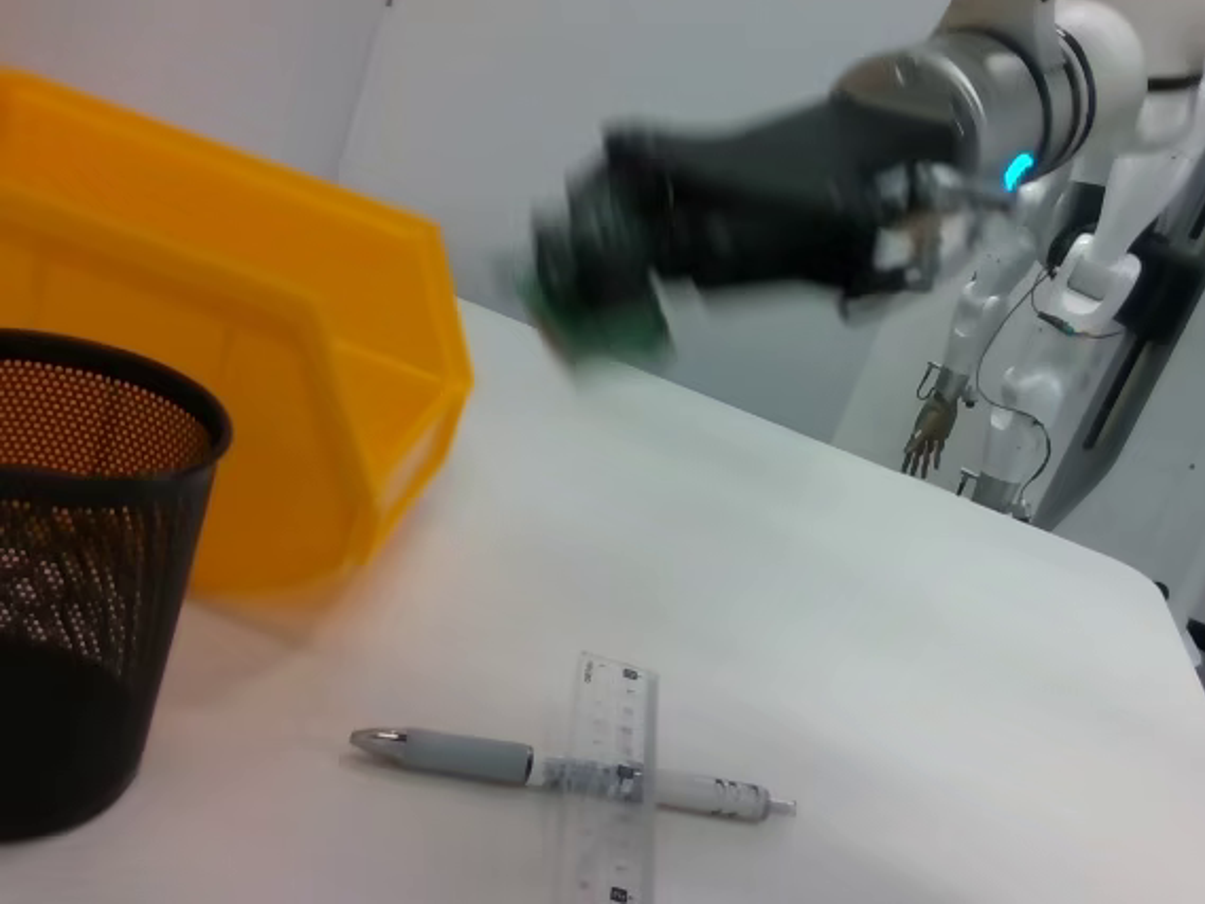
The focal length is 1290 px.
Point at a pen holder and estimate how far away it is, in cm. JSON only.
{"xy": [85, 566], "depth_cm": 29.8}
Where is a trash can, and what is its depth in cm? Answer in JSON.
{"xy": [257, 356], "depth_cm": 40.4}
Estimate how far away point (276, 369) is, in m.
0.405
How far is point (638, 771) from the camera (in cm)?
42.4
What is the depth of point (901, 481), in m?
0.812
